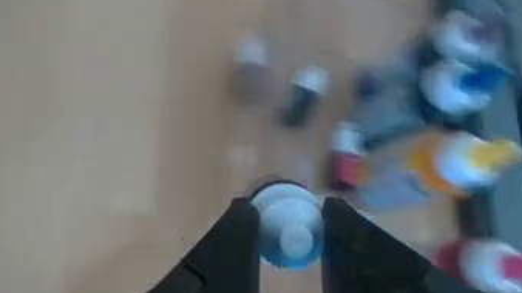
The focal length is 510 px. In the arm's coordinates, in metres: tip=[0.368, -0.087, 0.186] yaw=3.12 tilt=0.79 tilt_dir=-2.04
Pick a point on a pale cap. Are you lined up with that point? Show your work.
Pale cap: at (284, 235)
Going straight down, the gripper lands at: (280, 236)
Offset right in the image ≈ -0.002 m
Offset up in the image ≈ -0.001 m
Image right, in the arm's axes = (cos(yaw), sin(yaw)) = (cos(3.12), sin(3.12)) = (-1.000, 0.022)
Image up, in the arm's axes = (-sin(yaw), cos(yaw)) = (-0.022, -1.000)
Move = offset right × image right + offset up × image up = -0.002 × (-1.000, 0.022) + (-0.001) × (-0.022, -1.000) = (0.002, 0.001) m
Goal = tip + move = (0.368, -0.087) + (0.002, 0.001) = (0.370, -0.086) m
Distance to move = √(0.002² + 0.001²) = 0.002 m
Lined up (within 0.02 m)? 0.002 < 0.02, so yes
